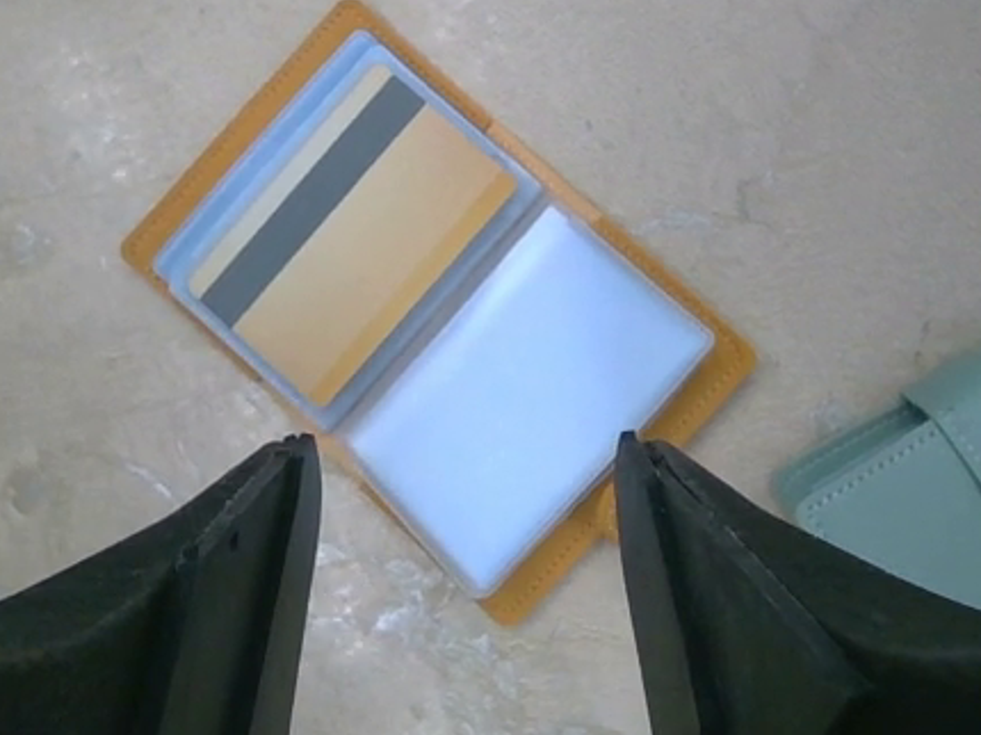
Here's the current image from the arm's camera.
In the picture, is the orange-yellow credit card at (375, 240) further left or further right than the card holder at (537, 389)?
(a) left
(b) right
a
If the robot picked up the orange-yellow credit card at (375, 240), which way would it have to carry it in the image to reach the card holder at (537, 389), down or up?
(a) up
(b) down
b
